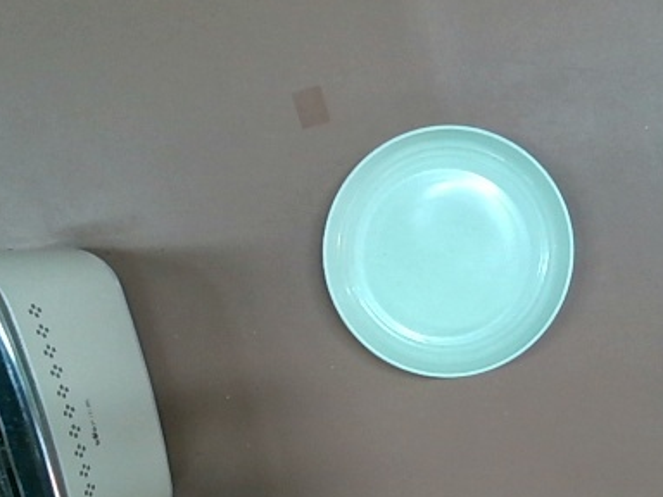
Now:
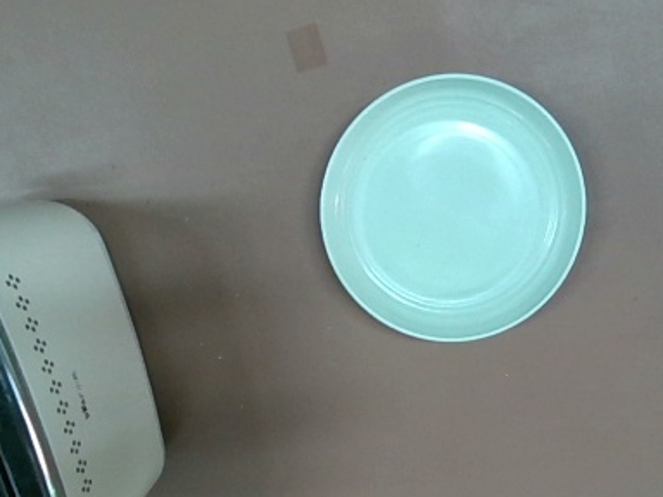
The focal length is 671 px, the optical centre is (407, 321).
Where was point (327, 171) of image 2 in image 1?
[329, 218]
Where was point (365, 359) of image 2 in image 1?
[367, 398]
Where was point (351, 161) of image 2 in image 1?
[351, 207]
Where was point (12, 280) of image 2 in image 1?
[35, 309]
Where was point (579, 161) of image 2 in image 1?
[566, 204]
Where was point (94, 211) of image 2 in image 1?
[113, 258]
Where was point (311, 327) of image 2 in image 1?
[315, 366]
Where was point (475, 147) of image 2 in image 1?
[468, 193]
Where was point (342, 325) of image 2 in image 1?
[345, 364]
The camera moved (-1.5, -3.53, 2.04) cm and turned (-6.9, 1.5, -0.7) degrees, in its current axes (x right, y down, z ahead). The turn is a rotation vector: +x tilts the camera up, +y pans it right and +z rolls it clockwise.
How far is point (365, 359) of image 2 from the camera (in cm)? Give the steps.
In image 1: (367, 398)
Lens distortion: small
With the camera's turn undone = (367, 398) rotated by (6.9, -1.5, 0.7) degrees = (349, 316)
Parallax in y = 316 − 359 = -43 px
Pixels from centre = 316 − 321 = -5 px
Depth = (focal length × move down − pixels from centre × move ahead) ÷ parallax = (671 × (-3.53) − (-5) × 2.04) ÷ (-43) = (-2368.63 − (-10.2)) ÷ (-43) = -2358.43 ÷ (-43) = 54.8 cm
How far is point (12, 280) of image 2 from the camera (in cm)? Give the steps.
In image 1: (35, 309)
Lens distortion: small
With the camera's turn undone = (35, 309) rotated by (6.9, -1.5, 0.7) degrees = (8, 222)
Parallax in y = 222 − 280 = -58 px
Pixels from centre = 222 − 321 = -99 px
Depth = (focal length × move down − pixels from centre × move ahead) ÷ parallax = (671 × (-3.53) − (-99) × 2.04) ÷ (-58) = (-2368.63 − (-201.96)) ÷ (-58) = -2166.67 ÷ (-58) = 37.4 cm
